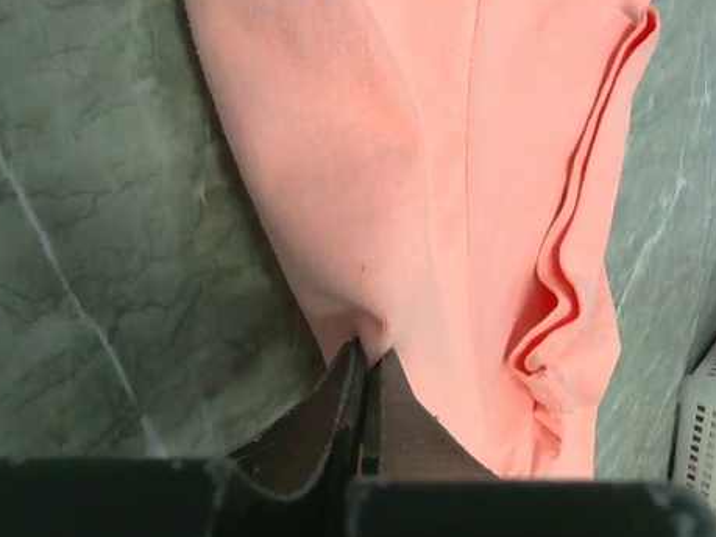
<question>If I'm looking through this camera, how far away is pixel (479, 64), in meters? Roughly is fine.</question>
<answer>0.21 meters.</answer>
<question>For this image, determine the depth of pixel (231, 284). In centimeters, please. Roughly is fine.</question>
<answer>15 centimeters.</answer>
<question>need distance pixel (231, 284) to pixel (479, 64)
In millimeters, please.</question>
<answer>120 millimeters.</answer>
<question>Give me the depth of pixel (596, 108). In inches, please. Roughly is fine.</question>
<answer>11 inches.</answer>
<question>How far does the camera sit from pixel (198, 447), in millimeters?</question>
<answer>153 millimeters.</answer>
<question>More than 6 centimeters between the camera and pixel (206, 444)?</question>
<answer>Yes.</answer>
